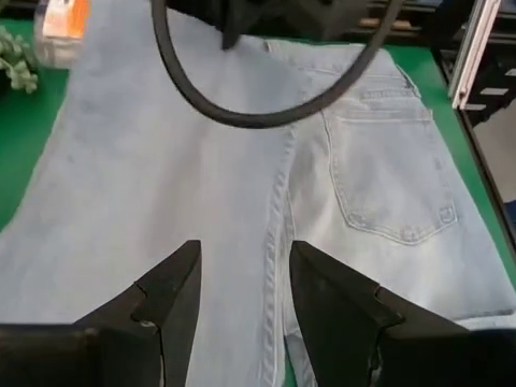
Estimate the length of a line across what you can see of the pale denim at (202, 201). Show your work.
Actual span ≈ 49.8 cm
Opposite edges: (36, 166), (501, 264)
Span in the image = √((501 - 36)² + (264 - 166)²) = 475 px
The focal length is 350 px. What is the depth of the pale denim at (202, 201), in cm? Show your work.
Depth = focal length · actual span / span in the image = 350 · 49.8 / 475 = 36.7 cm
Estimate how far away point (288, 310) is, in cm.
32.3
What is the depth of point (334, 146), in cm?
40.5
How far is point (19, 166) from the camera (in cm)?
34.6
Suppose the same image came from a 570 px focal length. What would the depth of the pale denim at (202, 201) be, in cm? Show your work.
Depth = focal length · actual span / span in the image = 570 · 49.8 / 475 = 59.8 cm
